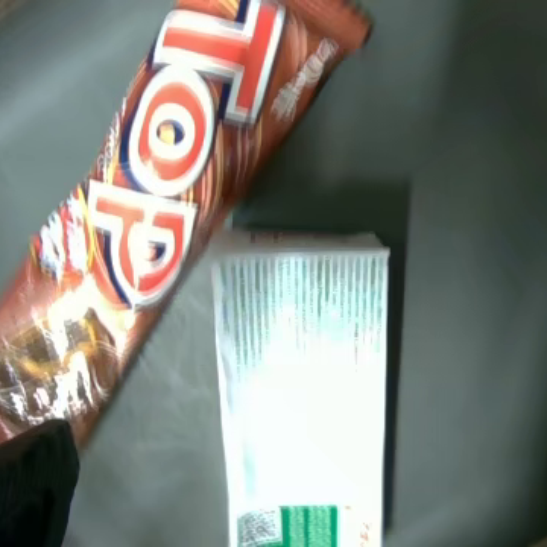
From the lens, the red snack packet is about 14cm away.
The red snack packet is positioned to the gripper's left.
The vertical component of the red snack packet's offset from the gripper axis, in the wrist image, is 7cm up.
